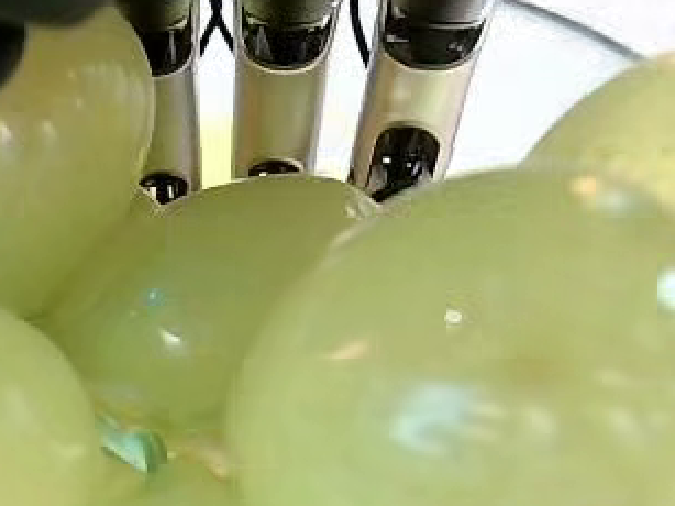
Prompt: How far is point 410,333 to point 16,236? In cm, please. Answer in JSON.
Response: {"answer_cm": 4.7}

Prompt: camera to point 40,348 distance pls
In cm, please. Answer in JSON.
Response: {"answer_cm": 7.4}

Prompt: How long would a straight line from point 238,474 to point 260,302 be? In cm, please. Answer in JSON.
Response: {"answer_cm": 2.3}

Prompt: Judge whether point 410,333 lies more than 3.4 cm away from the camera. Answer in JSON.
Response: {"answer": true}

